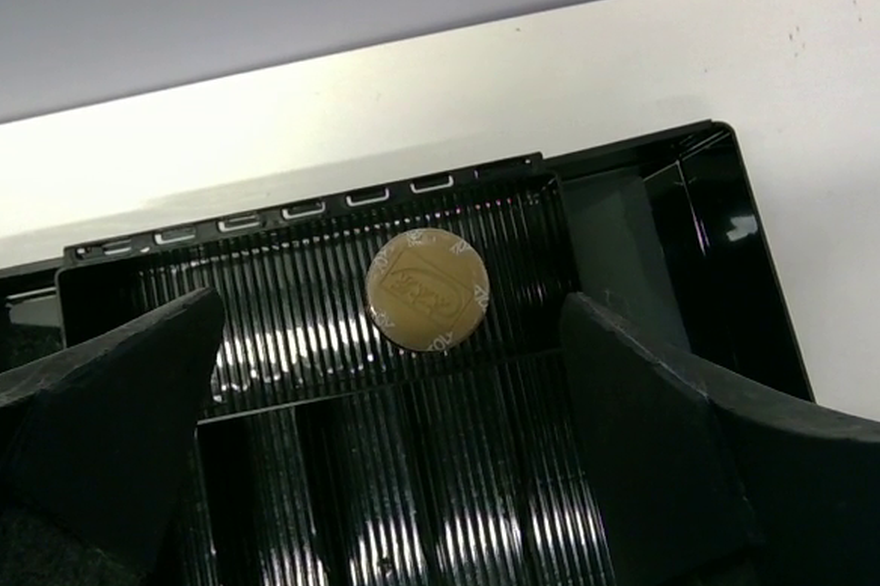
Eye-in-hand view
distance, fingertips to the tan cap: 19 mm.
